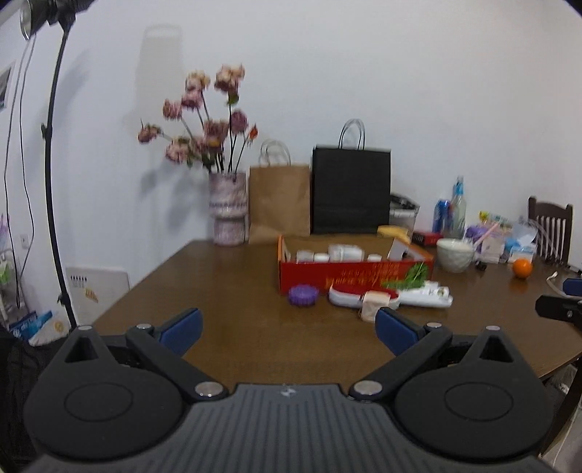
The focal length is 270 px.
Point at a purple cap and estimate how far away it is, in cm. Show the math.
Location: (304, 294)
Edges: (288, 295), (318, 295)
Apparent span = 318 - 288 = 30 px
Real span ≈ 5.5 cm
Depth = focal length * real span / apparent span = 270 * 5.5 / 30 = 49.5 cm
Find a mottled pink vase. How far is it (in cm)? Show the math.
Location: (229, 197)
Edges: (209, 209), (247, 209)
Apparent span = 247 - 209 = 38 px
Real span ≈ 12.7 cm
Depth = focal length * real span / apparent span = 270 * 12.7 / 38 = 90.2 cm
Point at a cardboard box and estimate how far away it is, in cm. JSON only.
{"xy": [318, 275], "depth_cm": 51.9}
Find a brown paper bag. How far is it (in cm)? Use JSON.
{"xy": [279, 184], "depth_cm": 90.0}
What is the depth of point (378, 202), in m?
0.86
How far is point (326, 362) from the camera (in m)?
0.33
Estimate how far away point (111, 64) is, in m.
0.81
